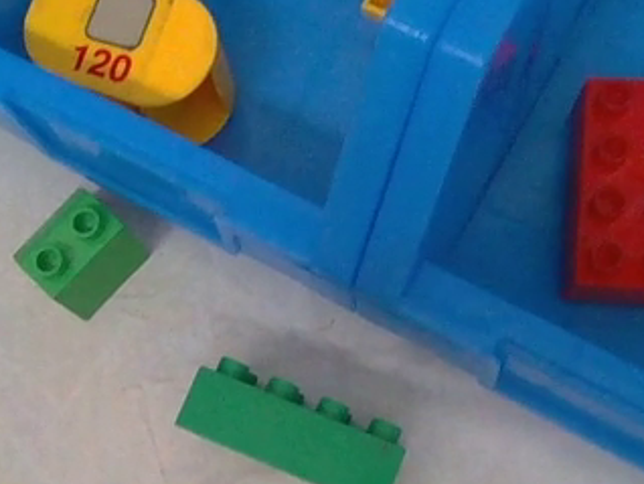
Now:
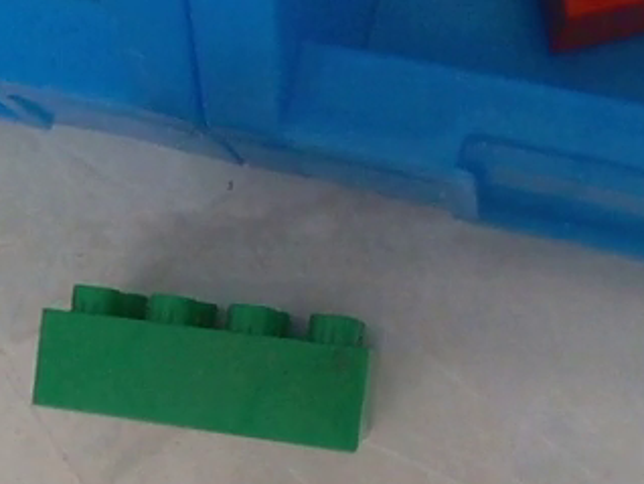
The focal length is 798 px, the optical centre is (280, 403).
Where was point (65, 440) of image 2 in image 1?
[167, 460]
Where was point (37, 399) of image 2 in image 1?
[180, 422]
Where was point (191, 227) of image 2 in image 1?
[298, 341]
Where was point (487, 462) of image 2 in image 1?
out of view
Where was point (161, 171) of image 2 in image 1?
[288, 298]
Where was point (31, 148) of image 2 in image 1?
[204, 258]
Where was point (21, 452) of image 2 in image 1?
[132, 460]
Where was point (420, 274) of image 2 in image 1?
[443, 414]
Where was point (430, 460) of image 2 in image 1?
out of view
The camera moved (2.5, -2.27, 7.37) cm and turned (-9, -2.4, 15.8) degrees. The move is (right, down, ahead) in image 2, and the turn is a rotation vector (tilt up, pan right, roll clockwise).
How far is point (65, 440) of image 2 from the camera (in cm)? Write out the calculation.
Same point in image 1: (167, 460)
Lens distortion: small
Corrected for the turn = (167, 460) rotated by (9, 2.4, -15.8) degrees = (203, 360)
Shift in x = 203 − 65 = 138 px
Pixels from centre = 203 − 280 = -77 px
Depth = (focal length × move right − pixels from centre × move ahead) / shift = (798 × 2.5 − (-77) × 7.37) / 138 = (1995 − (-567.49)) / 138 = 2562.49 / 138 = 18.6 cm
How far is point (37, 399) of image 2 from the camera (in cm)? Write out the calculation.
Same point in image 1: (180, 422)
Lens distortion: small
Corrected for the turn = (180, 422) rotated by (9, 2.4, -15.8) degrees = (205, 320)
Shift in x = 205 − 37 = 168 px
Pixels from centre = 205 − 280 = -75 px
Depth = (focal length × move right − pixels from centre × move ahead) / shift = (798 × 2.5 − (-75) × 7.37) / 168 = (1995 − (-552.75)) / 168 = 2547.75 / 168 = 15.2 cm
